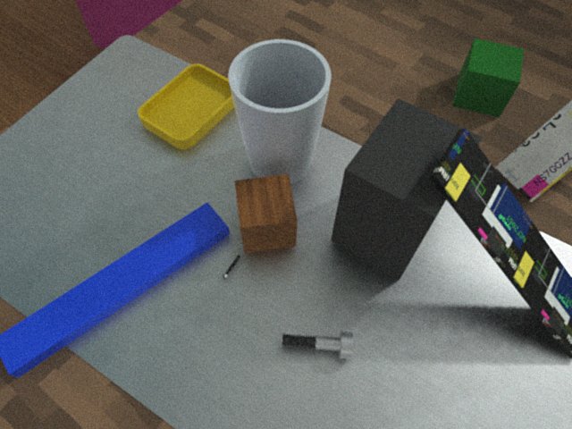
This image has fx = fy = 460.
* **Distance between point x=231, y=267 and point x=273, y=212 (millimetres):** 59 millimetres
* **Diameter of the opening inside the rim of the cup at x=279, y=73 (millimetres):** 66 millimetres
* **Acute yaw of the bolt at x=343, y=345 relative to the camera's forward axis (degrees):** 86°
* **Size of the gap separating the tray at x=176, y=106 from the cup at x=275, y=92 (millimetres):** 46 millimetres
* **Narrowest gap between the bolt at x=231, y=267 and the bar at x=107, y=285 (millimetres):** 21 millimetres
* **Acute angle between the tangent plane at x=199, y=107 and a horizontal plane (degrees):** 0°
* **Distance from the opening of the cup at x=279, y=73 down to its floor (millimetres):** 99 millimetres
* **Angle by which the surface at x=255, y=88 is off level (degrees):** 85°
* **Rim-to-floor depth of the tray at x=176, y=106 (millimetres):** 10 millimetres
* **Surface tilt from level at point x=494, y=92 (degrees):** 90°
